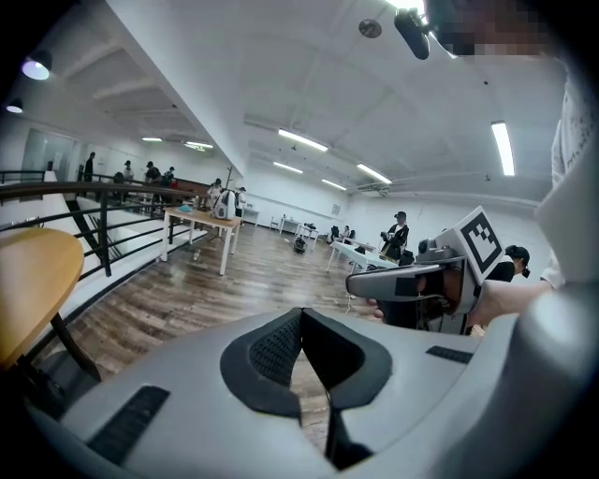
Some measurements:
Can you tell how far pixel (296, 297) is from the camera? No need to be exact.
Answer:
1.9 meters
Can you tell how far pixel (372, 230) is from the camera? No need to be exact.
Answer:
5.3 meters
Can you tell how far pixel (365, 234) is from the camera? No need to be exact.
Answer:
5.7 meters
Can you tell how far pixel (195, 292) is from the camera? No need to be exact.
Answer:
1.3 meters
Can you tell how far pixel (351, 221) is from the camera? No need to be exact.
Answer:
6.8 meters
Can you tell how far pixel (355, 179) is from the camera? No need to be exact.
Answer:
5.9 meters
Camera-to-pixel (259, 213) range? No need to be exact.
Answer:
6.2 meters
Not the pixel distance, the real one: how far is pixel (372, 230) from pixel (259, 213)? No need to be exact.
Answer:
4.9 meters
